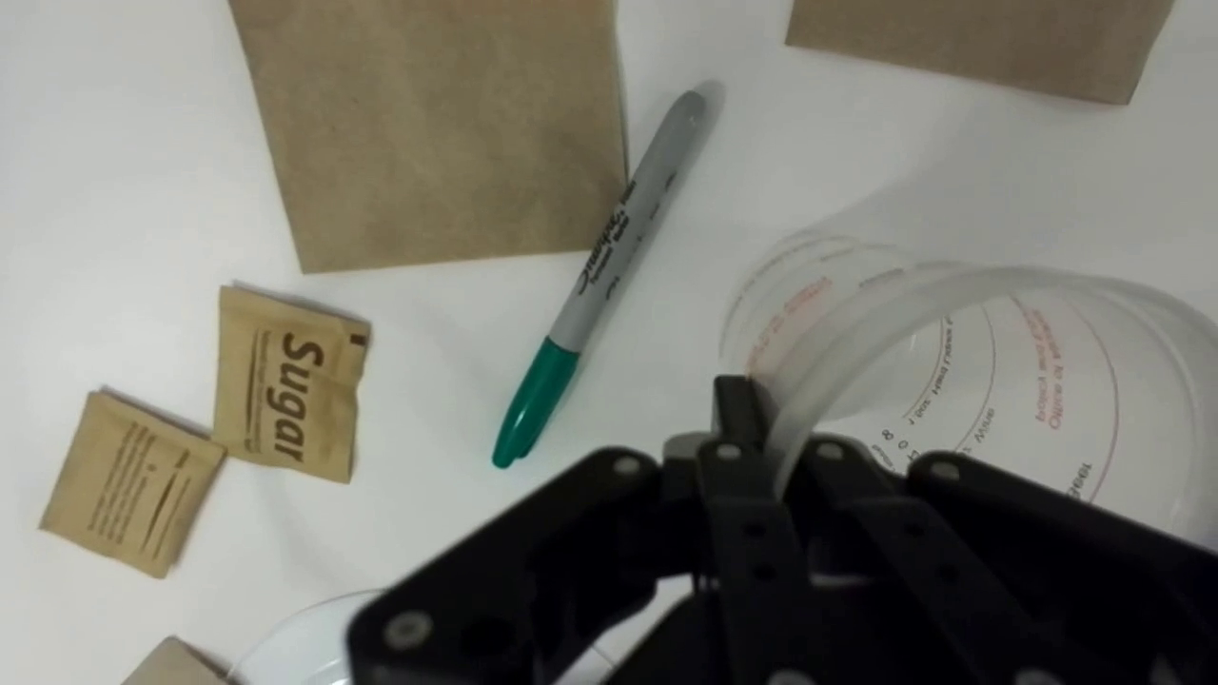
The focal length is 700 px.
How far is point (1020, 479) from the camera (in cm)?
11.8
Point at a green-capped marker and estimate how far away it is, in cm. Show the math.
Position in the image: (610, 256)
Opposite edges: (499, 468), (703, 90)
Apparent span = √((703 - 499)² + (468 - 90)²) = 430 px
Physical span ≈ 13.7 cm
Depth = focal length · physical span / apparent span = 700 · 13.7 / 430 = 22.3 cm
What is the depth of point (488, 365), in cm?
23.4
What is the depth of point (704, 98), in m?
0.21
